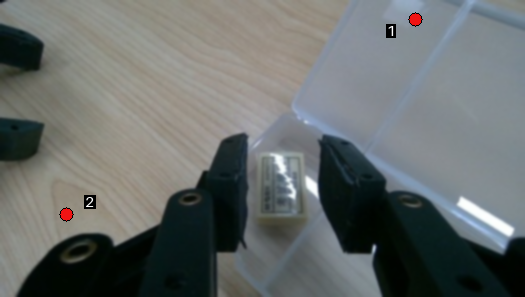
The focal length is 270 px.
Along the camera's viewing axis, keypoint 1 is 0.111 m out.
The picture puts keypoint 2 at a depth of 0.130 m.
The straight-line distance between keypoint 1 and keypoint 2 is 0.182 m.
